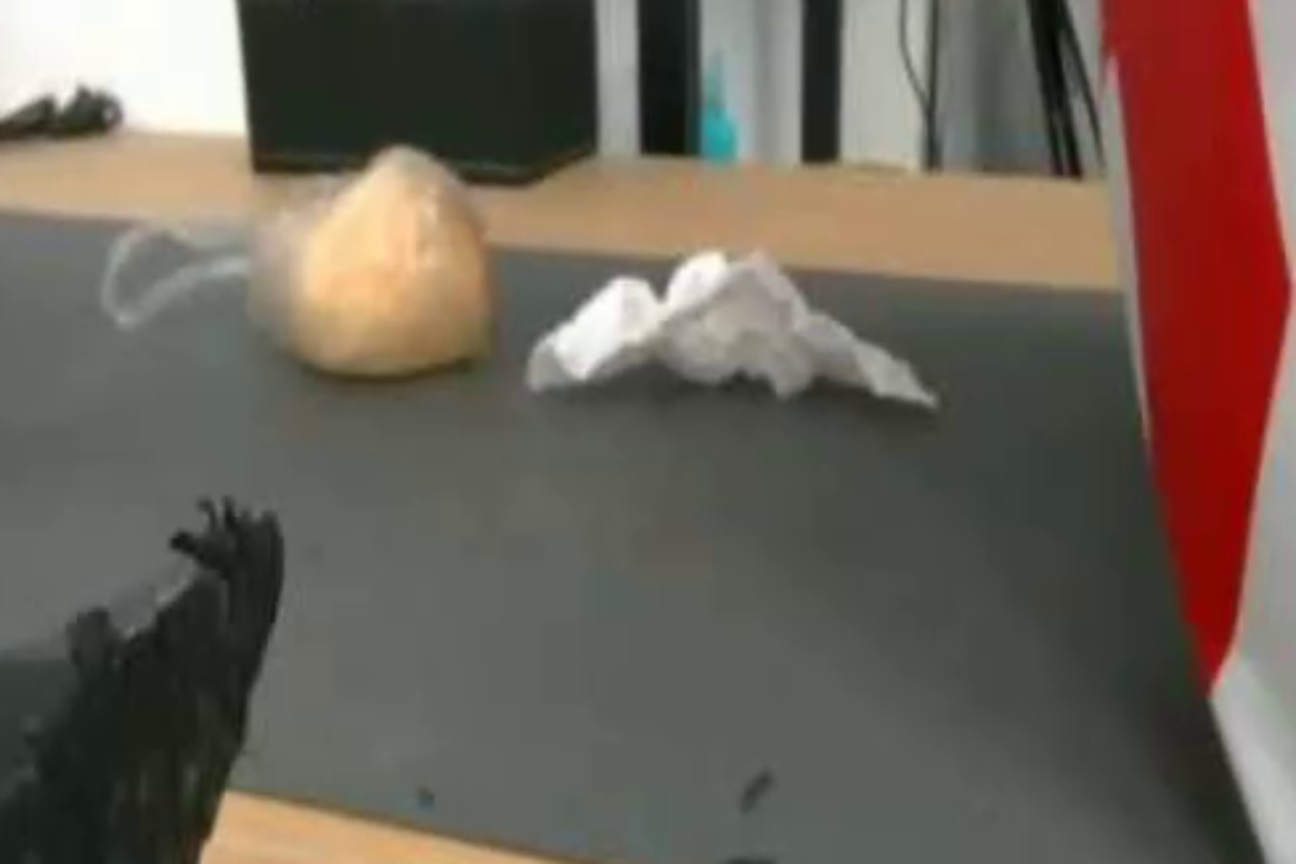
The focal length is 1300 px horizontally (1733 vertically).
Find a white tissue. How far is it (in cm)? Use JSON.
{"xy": [735, 316], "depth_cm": 44.5}
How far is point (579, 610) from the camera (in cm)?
33.4
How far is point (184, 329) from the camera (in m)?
0.531
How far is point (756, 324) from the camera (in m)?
0.445
